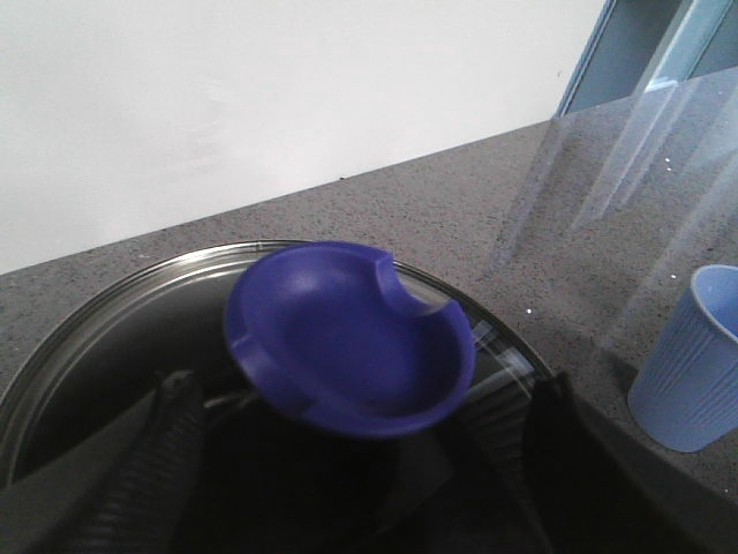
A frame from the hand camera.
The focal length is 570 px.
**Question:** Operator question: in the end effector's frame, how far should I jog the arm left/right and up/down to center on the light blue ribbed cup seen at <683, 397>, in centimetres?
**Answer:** Right by 19.1 cm and down by 12.9 cm

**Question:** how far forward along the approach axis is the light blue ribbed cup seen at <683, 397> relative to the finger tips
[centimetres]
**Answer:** 19.2 cm

